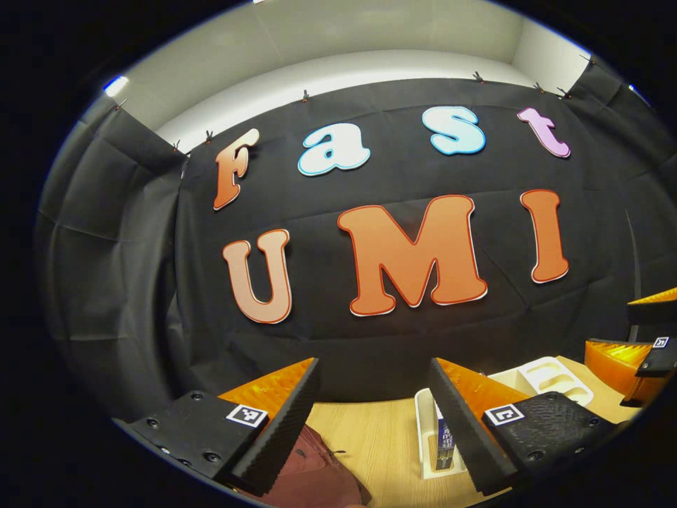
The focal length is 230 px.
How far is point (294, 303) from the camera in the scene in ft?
2.085

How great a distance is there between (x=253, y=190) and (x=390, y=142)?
18.89 inches

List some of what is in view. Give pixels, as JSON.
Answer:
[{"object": "maroon schoolbag", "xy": [324, 472]}, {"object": "wooden table", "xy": [377, 437]}, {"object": "blue-spined book", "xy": [444, 443]}]

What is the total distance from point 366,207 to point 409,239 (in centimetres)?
15.2

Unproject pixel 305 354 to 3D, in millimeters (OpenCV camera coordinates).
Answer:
(-109, 346, 625)

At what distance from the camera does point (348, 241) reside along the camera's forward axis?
605mm

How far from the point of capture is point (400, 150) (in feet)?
1.961

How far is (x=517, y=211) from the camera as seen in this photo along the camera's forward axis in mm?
451

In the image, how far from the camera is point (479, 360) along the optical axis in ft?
1.696

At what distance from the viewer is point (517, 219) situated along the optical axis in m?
0.453

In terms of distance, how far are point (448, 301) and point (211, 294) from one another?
2.629ft

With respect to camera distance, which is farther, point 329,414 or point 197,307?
point 197,307

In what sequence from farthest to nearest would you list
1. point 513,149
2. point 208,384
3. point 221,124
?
point 221,124, point 208,384, point 513,149

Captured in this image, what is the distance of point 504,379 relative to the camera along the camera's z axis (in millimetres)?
350

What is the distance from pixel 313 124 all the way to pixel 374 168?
0.316 metres

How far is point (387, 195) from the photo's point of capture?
59.4cm

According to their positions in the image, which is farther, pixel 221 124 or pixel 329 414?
pixel 221 124

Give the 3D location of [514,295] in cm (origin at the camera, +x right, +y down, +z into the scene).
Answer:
(47.9, 13.0, 47.2)
